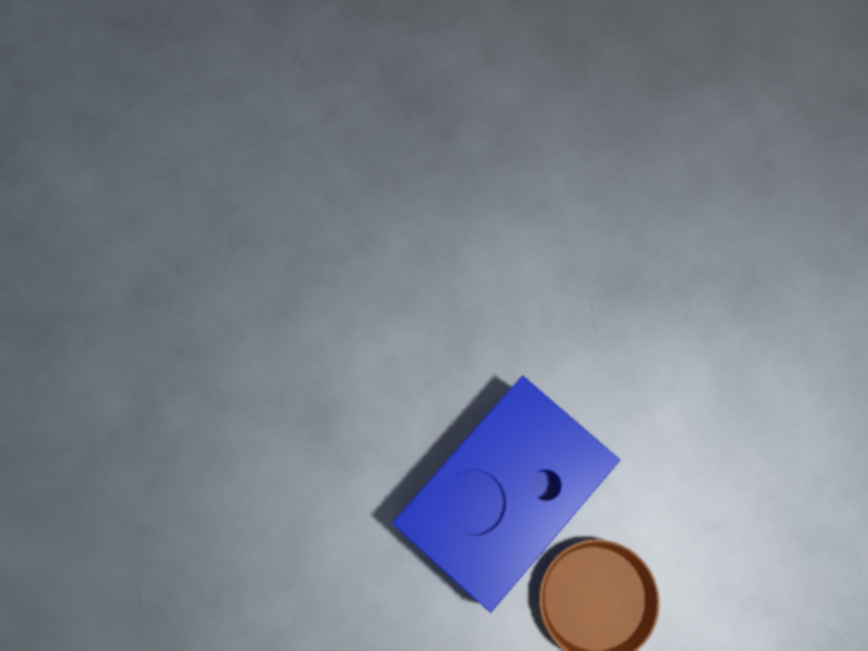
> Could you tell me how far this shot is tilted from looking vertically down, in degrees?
12 deg.
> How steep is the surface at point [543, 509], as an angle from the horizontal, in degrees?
0 deg.
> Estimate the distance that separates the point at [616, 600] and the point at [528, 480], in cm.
8 centimeters.
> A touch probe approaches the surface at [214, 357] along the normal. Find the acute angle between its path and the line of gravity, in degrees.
0 deg.
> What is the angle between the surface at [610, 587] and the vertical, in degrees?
90 deg.
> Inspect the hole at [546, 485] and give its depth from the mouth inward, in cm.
2 centimeters.
